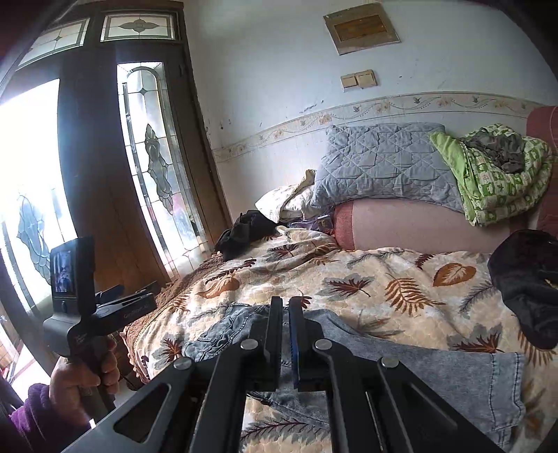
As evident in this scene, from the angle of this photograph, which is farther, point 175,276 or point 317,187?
point 175,276

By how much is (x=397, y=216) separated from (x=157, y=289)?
71.9 cm

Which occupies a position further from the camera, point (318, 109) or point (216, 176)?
point (216, 176)

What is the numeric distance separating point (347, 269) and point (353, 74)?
2.929 ft

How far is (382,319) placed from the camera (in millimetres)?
414

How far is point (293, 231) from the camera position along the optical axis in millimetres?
909

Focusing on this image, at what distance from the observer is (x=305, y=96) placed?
2.974ft

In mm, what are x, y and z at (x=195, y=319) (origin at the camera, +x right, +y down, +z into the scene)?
(-250, 209, 551)

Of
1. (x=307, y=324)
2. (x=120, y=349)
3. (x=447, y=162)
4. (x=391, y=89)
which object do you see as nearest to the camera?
(x=307, y=324)

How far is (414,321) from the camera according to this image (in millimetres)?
368

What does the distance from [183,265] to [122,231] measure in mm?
446

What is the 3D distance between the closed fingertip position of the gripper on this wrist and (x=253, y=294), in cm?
49.4

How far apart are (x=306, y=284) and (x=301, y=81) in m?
1.004

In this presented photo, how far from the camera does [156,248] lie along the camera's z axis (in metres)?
1.065

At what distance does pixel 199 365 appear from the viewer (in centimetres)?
7.0

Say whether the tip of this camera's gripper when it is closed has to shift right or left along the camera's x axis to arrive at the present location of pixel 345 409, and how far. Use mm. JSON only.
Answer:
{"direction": "right", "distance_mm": 17}

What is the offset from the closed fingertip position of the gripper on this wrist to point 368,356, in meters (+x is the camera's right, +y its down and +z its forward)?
(0.131, 0.134, 0.150)

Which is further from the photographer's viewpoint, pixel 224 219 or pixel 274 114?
pixel 224 219

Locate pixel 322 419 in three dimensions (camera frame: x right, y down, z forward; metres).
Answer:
(0.053, 0.231, 0.213)

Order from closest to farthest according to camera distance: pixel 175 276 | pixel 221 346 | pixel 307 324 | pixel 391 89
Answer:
pixel 307 324 → pixel 221 346 → pixel 391 89 → pixel 175 276

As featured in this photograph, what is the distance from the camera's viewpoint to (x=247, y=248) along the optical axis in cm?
94.7

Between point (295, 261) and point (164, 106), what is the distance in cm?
126.5

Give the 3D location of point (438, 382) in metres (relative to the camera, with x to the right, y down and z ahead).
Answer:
(0.226, 0.199, 0.201)

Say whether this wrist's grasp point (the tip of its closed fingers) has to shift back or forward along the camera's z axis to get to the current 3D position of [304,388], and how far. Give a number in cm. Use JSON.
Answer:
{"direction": "back", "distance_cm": 6.2}

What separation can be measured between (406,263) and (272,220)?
1.981ft

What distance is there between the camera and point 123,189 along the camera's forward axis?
0.880m

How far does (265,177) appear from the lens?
1268 mm
